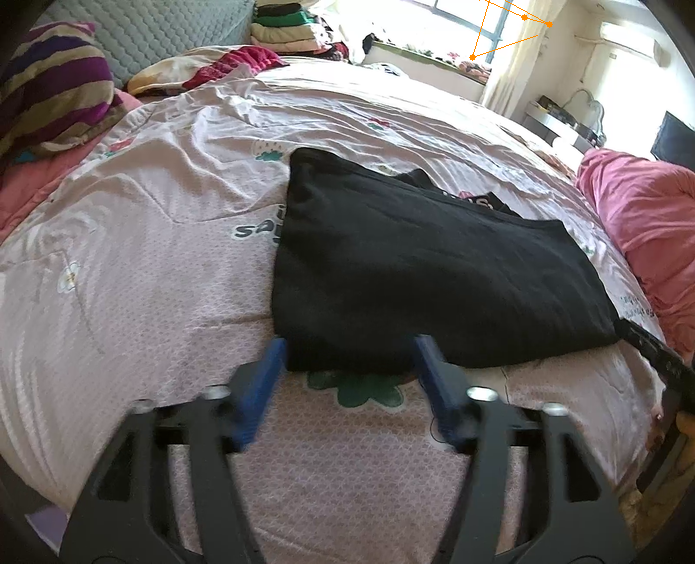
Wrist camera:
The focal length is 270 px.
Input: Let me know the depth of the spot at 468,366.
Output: 15.8 cm
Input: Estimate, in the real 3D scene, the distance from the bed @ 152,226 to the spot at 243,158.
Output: 15.7 cm
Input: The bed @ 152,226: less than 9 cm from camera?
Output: No
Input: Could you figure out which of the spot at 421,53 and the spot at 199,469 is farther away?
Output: The spot at 421,53
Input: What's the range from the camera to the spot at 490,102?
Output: 209.4 cm
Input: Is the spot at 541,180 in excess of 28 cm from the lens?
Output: Yes
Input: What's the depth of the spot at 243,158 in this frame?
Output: 30.1 cm
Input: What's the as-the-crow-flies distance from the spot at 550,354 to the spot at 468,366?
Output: 10.2 cm
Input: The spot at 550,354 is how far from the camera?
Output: 17.9 cm
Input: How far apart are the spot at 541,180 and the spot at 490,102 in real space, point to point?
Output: 245.5 cm
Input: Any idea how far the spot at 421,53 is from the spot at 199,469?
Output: 310.9 cm
